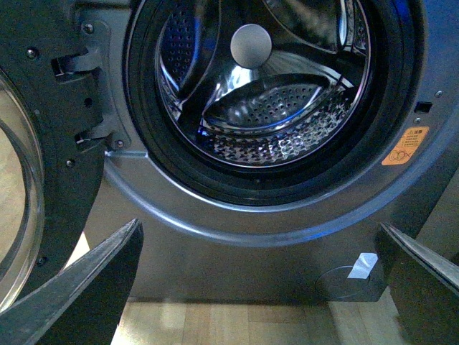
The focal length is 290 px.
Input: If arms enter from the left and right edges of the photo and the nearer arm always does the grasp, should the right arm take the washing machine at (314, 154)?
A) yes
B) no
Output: A
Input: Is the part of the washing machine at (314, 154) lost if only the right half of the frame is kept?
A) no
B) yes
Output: A
